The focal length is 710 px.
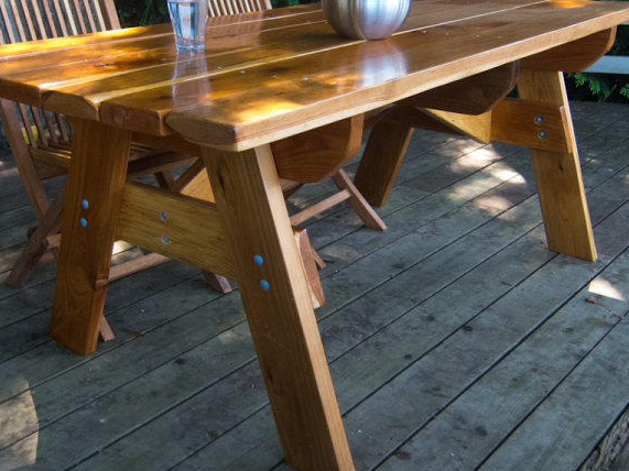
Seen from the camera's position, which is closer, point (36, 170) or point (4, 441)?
point (4, 441)

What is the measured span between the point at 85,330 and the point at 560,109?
162 centimetres

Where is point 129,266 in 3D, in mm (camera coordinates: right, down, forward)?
(-526, 89, 2006)

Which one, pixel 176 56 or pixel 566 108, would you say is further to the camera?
pixel 566 108

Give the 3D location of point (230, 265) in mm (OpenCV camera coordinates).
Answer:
(-175, 63, 1481)

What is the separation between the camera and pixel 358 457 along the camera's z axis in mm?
1585

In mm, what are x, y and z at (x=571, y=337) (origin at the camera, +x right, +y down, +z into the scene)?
(732, 291, 2070)

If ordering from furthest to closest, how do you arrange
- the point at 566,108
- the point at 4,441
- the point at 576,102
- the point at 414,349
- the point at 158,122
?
the point at 576,102 → the point at 566,108 → the point at 414,349 → the point at 4,441 → the point at 158,122

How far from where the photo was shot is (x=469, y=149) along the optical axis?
3830mm

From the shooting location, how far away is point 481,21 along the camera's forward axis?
2.18m

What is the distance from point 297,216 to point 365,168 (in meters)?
0.72

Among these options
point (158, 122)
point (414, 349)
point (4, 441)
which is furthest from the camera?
point (414, 349)

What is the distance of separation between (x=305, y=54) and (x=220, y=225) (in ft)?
1.72

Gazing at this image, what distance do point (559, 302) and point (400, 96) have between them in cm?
116

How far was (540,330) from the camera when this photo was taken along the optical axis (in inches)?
82.6

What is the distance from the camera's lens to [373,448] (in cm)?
161

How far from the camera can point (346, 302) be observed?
223 cm

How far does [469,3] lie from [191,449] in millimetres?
1950

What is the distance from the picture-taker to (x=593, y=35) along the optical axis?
2403 millimetres

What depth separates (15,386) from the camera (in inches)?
70.7

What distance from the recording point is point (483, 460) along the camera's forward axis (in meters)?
1.58

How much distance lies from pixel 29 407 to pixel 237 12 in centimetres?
172

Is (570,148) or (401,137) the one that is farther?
(401,137)
